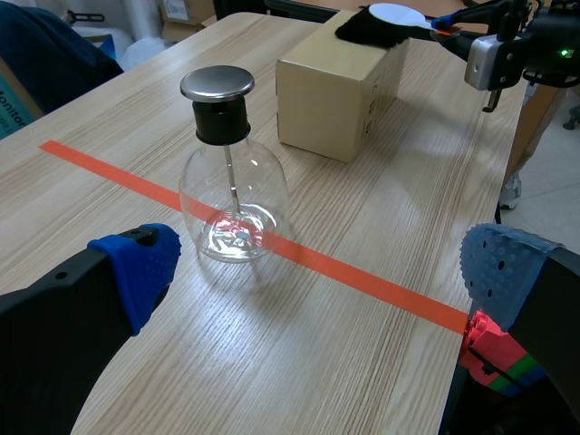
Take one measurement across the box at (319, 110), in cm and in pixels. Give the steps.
Real span ~ 12.7 cm
Endpoints: (300, 147), (355, 44)
Span in the image = sqrt((355 - 300)**2 + (147 - 44)**2) = 117 px
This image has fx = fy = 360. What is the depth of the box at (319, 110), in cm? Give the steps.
Depth = focal length * real span / span in the image = 360 * 12.7 / 117 = 39.1 cm
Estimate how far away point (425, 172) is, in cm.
40.1
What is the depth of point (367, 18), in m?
0.404
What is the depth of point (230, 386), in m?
0.254
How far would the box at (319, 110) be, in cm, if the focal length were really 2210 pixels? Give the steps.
Depth = focal length * real span / span in the image = 2210 * 12.7 / 117 = 239.9 cm
